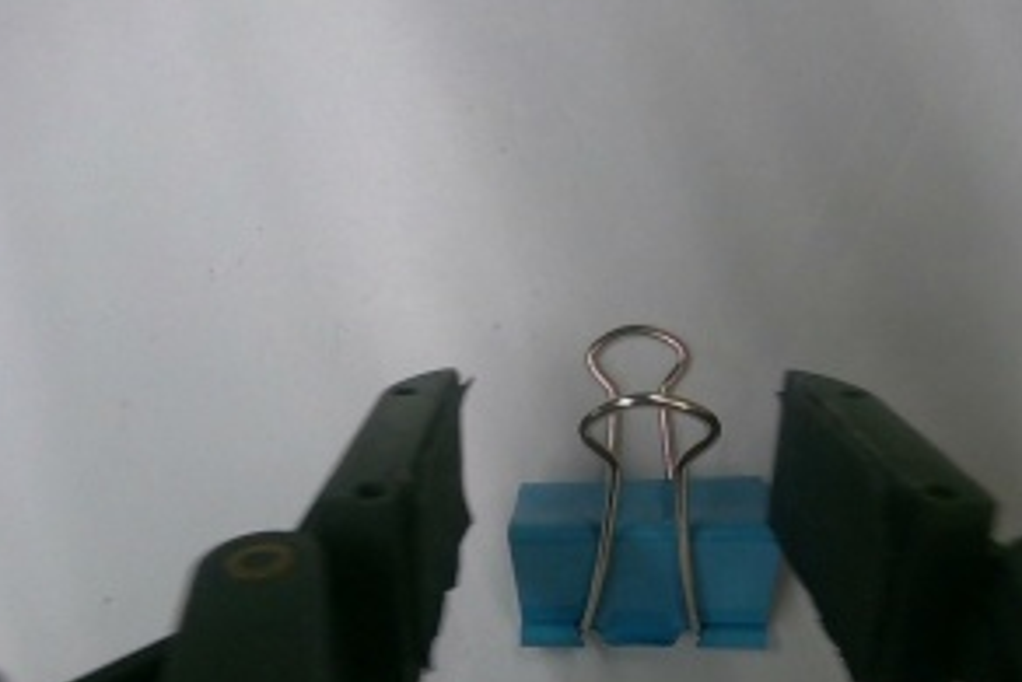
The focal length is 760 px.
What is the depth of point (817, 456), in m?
0.092
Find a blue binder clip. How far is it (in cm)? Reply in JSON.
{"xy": [645, 554], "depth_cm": 11.9}
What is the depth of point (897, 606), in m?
0.075
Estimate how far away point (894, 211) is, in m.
0.137
